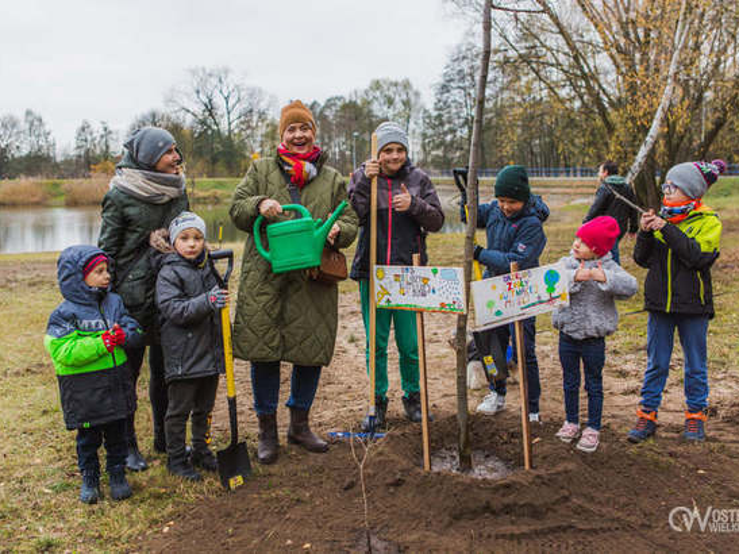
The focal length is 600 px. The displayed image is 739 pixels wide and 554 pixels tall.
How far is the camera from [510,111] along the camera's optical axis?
1479 centimetres

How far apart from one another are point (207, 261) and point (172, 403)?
872 millimetres

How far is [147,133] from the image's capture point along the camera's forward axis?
369cm

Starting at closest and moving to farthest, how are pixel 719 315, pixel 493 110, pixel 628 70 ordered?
pixel 719 315, pixel 628 70, pixel 493 110

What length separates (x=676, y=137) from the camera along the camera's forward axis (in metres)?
11.5

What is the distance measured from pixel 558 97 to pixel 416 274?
11.4 meters

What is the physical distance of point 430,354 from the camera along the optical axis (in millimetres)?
6297

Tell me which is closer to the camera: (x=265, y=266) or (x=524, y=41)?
(x=265, y=266)

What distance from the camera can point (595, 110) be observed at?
14057 mm

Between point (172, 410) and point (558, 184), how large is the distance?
3902 centimetres

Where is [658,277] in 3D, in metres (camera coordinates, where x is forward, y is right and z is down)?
(3.93, 1.92, 0.00)

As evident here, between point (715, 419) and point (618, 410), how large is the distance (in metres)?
0.64

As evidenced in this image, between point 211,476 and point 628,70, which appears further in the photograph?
point 628,70

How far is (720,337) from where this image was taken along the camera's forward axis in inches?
243

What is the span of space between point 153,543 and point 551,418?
277 cm

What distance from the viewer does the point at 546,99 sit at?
14.3 metres

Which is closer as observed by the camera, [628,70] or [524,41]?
[628,70]

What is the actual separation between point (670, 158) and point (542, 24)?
4047 millimetres

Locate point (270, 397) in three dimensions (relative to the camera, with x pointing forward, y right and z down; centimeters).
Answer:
(385, -63, 77)

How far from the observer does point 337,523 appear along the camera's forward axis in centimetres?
296

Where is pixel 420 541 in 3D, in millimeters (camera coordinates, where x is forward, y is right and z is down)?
(2765, 238, 1220)

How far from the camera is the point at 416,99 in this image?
2316 inches

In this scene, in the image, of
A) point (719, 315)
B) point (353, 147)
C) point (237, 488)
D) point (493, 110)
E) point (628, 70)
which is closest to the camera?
point (237, 488)
